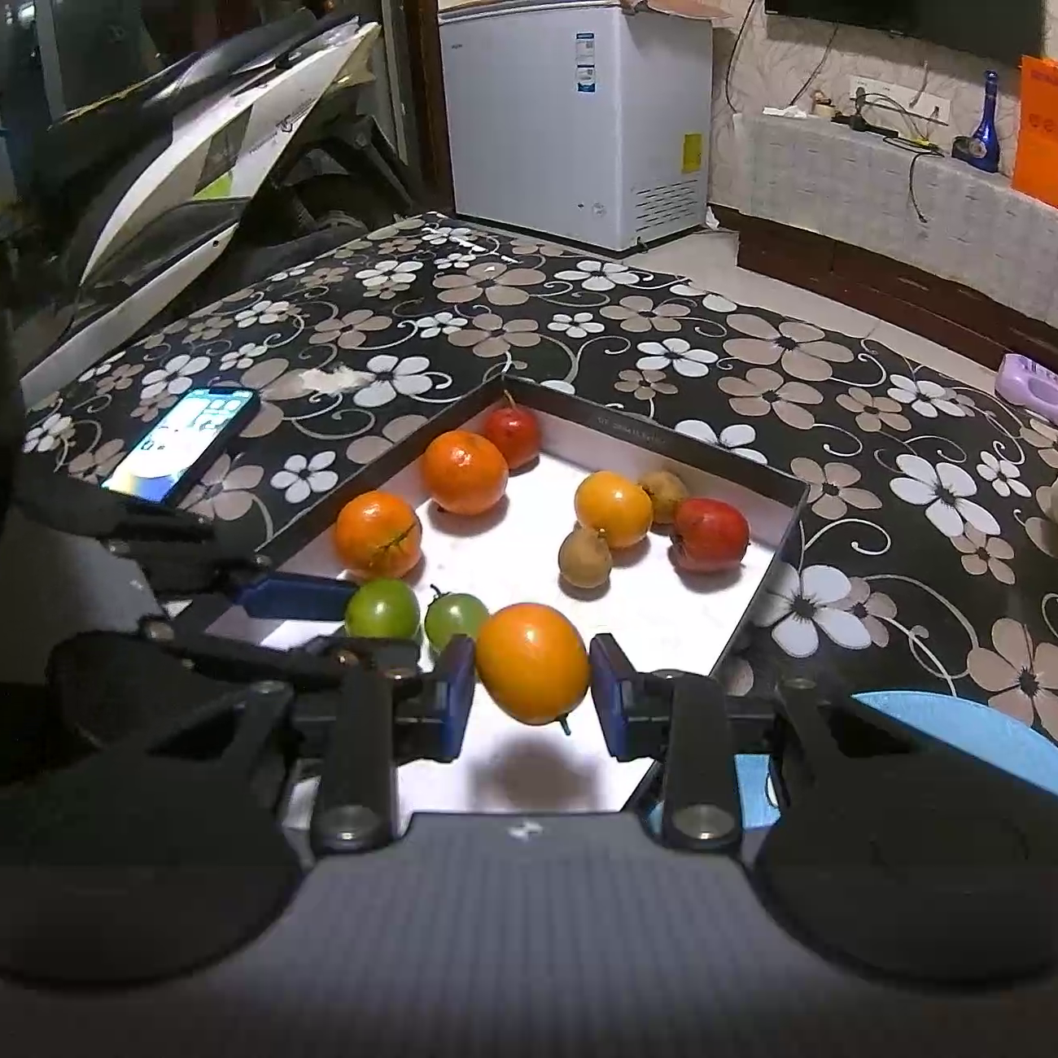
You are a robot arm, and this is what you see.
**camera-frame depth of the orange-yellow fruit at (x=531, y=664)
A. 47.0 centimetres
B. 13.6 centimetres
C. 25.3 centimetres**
B. 13.6 centimetres

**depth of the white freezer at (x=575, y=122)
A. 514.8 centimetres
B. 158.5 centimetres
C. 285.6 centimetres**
B. 158.5 centimetres

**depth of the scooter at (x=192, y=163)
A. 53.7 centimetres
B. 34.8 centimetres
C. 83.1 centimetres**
C. 83.1 centimetres

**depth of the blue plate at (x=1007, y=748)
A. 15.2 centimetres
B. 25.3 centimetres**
A. 15.2 centimetres

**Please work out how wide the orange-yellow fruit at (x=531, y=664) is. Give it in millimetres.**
26 millimetres.

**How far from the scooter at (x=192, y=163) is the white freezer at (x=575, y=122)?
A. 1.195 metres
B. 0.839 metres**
A. 1.195 metres

